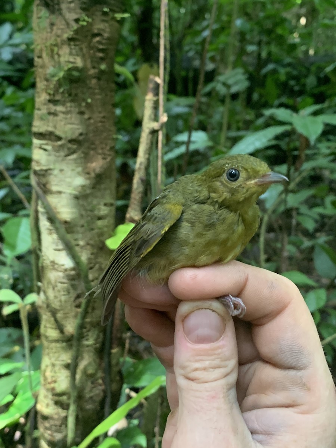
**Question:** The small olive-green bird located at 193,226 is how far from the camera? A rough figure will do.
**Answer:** 18 centimeters.

